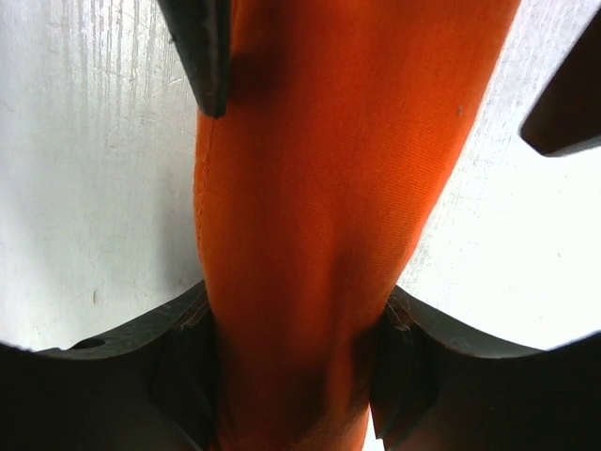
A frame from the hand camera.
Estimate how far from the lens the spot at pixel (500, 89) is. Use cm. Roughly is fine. 14 cm.
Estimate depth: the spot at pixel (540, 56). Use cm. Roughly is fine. 14 cm.
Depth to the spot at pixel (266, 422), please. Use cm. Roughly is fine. 11 cm.
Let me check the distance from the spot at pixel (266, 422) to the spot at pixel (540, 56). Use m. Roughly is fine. 0.17 m.
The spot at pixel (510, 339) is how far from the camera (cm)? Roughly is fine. 20 cm.
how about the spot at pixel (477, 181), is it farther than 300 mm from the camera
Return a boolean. False
